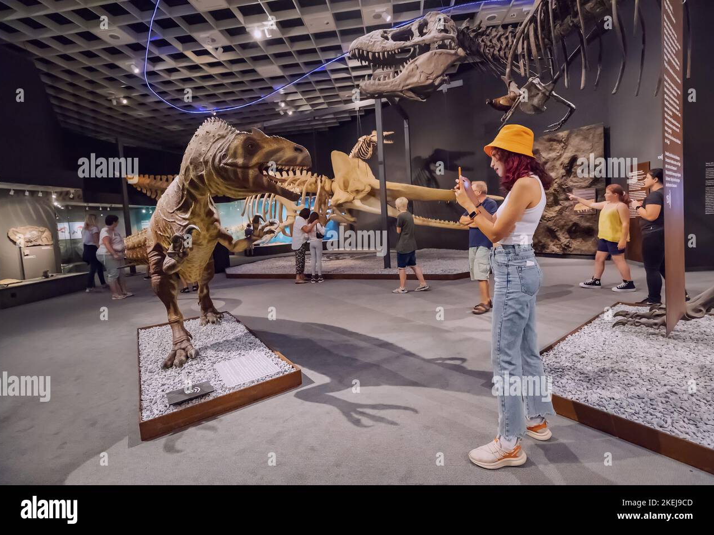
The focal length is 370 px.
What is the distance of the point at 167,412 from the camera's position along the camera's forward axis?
2557mm

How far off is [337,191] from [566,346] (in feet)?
24.3

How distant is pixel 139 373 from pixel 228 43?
7226mm

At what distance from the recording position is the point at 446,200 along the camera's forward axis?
9541 mm

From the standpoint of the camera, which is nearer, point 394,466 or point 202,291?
point 394,466

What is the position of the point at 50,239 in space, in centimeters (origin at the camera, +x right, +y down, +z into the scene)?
(-700, -63, 843)

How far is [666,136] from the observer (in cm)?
250

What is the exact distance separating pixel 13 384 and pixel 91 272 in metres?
6.03

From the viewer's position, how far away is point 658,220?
397cm

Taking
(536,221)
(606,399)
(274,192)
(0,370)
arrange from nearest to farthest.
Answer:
(536,221)
(606,399)
(274,192)
(0,370)

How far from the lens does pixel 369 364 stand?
352cm

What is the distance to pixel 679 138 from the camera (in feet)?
9.48

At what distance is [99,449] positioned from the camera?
2399mm

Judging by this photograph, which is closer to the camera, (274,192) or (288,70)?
(274,192)

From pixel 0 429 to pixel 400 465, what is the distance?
2962mm

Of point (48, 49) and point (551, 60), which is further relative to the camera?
point (48, 49)

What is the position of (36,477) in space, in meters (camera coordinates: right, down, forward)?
(-1.88, 1.23, 2.17)

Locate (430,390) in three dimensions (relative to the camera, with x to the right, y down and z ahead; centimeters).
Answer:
(58, 97, 293)

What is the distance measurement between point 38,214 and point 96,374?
22.4 ft

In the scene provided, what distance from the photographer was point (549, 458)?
79.8 inches

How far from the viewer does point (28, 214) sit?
803 cm

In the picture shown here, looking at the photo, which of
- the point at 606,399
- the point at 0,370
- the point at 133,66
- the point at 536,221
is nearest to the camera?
the point at 536,221

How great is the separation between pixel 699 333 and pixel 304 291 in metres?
5.57
